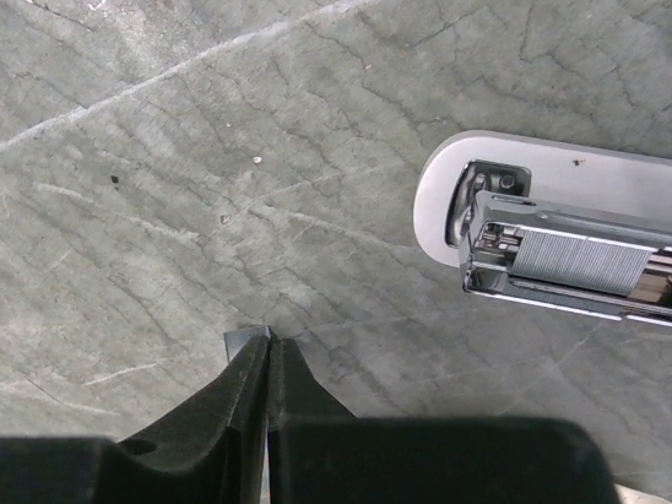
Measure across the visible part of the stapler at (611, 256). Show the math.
Actual size ≈ 3.2 cm
Opposite edges: (602, 316), (627, 154)
Size in the image = sqrt((627 - 602)^2 + (316 - 154)^2) = 164 px
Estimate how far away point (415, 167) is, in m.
0.119
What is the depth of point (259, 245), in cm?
13.8
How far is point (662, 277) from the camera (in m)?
0.094
